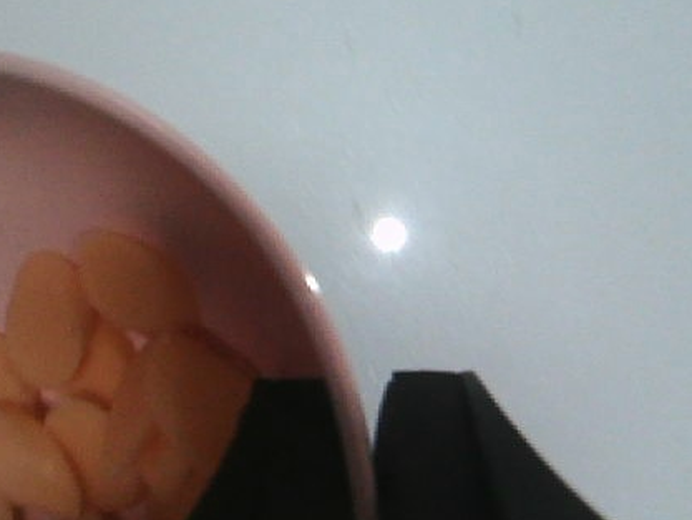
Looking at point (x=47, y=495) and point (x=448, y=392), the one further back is point (x=47, y=495).
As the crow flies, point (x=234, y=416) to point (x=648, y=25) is 34.6cm.
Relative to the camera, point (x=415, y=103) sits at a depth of 39.5cm.
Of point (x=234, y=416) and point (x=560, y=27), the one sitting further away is point (x=560, y=27).
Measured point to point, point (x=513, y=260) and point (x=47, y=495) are 24.3cm apart.
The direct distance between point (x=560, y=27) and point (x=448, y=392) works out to 34.4cm.
